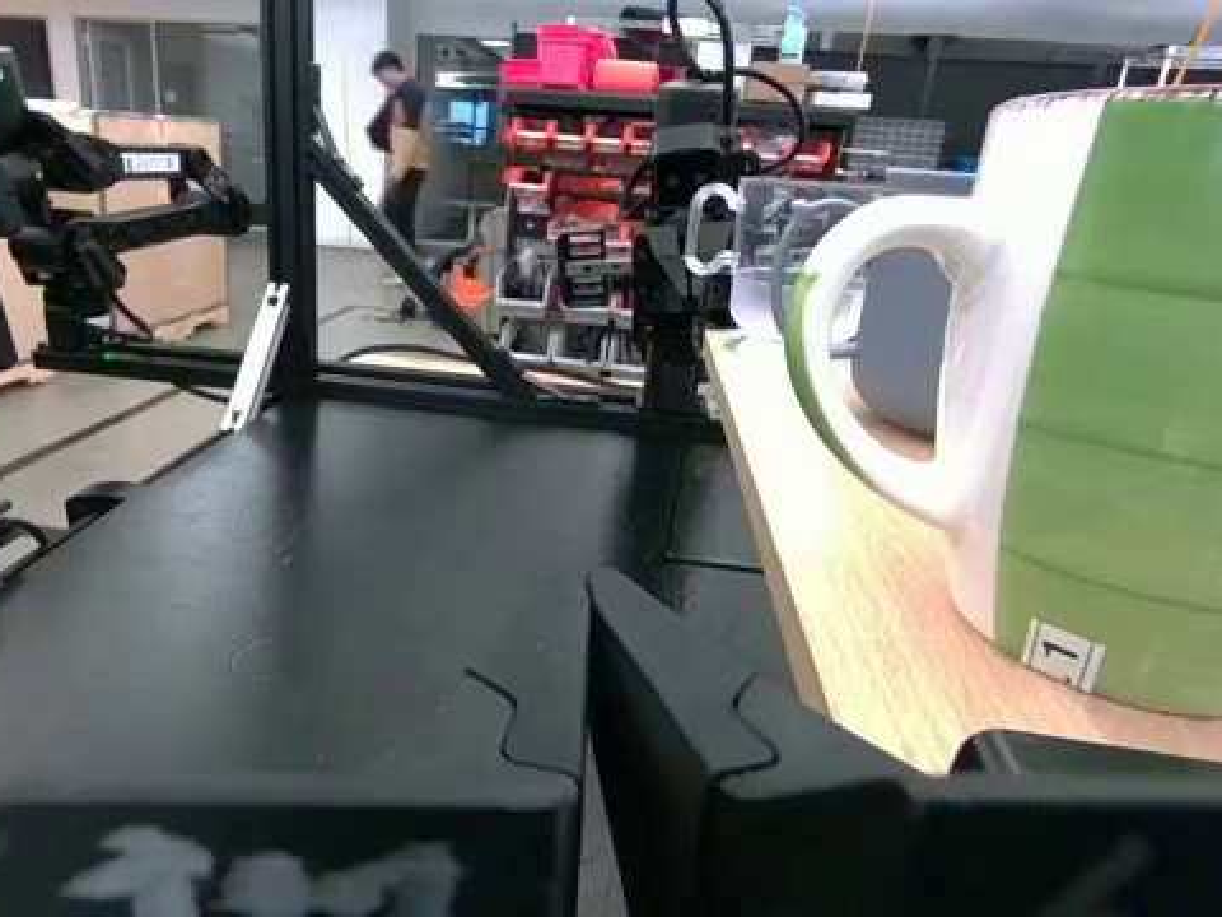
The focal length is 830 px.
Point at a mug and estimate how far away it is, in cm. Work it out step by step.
Position in the image: (1111, 487)
Opposite edges: (1048, 98), (1048, 673)
Size in the image = 673 - 98 = 575 px
True size ≈ 10.3 cm
Depth = focal length · true size / size in the image = 830 · 10.3 / 575 = 14.9 cm
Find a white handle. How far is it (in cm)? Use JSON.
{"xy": [912, 220], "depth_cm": 15.4}
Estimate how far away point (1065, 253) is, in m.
0.132
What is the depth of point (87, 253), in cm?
75.6
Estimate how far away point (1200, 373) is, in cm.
12.3
